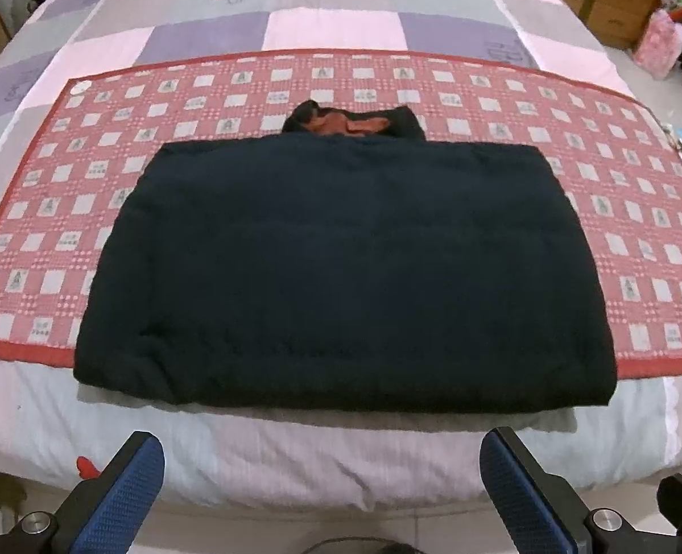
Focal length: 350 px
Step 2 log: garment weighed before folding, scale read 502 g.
**Question:** From this vantage point, how far off is the surface at (324, 442)?
**Answer:** 13.7 inches

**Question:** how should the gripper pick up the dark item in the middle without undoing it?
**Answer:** Support both sides and lift slowly, keeping it level.

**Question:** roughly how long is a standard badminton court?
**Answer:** A badminton court is 13.4 m long.

**Question:** How far away does the bed at (267, 457) sit from the point where this was shot?
**Answer:** 13.4 inches

**Question:** Check: the surface at (67, 380) nearer than 30 inches to camera? Answer yes or no.
**Answer:** yes

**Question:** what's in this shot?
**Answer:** A dark piece of clothing lies folded on a red and white checked cloth spread over a bed, with two gripper fingers at the bottom edge.

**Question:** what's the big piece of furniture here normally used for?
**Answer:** It's used for sleeping or resting on.

**Question:** what is distance between the surface at (393, 392) and the bed at (267, 457)
**Answer:** 5.9 inches

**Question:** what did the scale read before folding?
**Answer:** 502 g

